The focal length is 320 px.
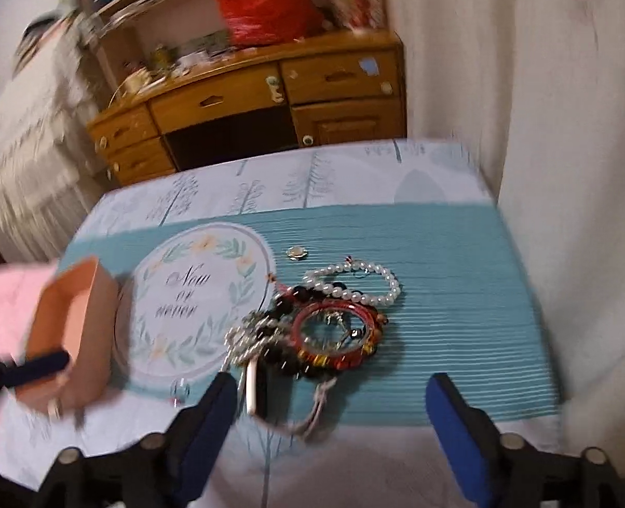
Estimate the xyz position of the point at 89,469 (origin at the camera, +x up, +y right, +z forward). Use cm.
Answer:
(-5.9, -6.7, 5.9)

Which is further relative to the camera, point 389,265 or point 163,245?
point 163,245

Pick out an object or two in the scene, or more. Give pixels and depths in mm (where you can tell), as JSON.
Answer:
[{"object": "pearl bracelet", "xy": [362, 277]}, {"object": "small silver charm", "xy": [297, 253], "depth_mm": 312}, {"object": "red beaded bracelet", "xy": [336, 332]}]

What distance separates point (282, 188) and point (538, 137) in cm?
29.9

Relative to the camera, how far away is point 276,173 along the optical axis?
0.428 meters

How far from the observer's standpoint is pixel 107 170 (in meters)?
1.206

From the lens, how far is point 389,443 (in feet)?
0.591

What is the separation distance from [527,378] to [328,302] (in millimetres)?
167

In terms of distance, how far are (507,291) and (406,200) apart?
0.151 metres

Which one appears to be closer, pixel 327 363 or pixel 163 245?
pixel 327 363

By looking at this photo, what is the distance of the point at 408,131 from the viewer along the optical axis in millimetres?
811

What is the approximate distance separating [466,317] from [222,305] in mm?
219

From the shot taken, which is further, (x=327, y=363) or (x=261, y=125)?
(x=261, y=125)

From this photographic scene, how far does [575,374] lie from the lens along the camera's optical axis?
0.172m

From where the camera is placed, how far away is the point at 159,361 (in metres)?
0.263

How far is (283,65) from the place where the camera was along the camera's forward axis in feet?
2.685

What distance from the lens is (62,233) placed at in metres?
1.315

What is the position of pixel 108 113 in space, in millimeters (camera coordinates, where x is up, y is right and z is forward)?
(573, -796, 970)
